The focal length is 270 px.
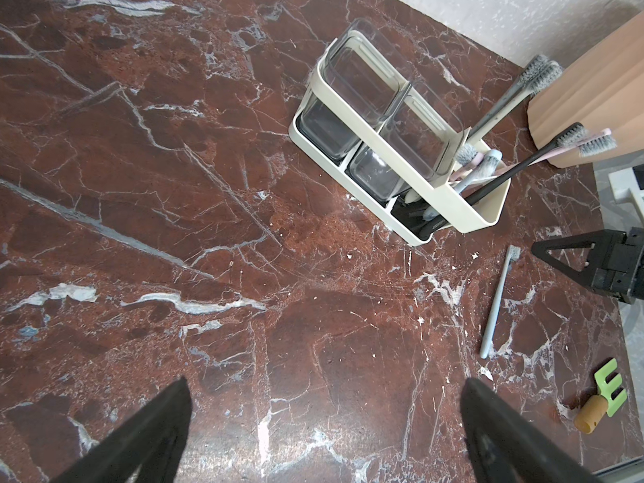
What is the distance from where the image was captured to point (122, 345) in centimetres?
23.4

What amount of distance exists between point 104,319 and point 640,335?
936mm

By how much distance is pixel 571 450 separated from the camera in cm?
42.3

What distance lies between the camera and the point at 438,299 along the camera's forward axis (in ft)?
1.23

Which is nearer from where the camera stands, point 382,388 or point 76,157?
point 76,157

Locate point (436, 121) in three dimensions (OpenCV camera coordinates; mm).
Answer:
(126, -124, 297)

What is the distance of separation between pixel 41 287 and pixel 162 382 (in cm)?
12.0

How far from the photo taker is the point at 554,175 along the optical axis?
54.4 cm

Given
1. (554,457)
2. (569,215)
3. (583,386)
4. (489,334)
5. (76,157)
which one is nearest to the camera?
(554,457)

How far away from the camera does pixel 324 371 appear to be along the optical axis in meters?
0.30

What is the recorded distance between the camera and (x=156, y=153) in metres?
0.27

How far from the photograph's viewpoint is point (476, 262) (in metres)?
0.41

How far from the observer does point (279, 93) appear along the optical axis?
0.33 metres

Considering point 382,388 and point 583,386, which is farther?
point 583,386

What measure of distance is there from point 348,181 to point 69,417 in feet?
1.08

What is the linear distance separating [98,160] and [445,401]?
462 millimetres

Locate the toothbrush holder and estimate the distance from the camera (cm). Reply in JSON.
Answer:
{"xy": [468, 208], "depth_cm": 26.6}

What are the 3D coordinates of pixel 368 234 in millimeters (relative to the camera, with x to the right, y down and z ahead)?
(59, -9, 348)
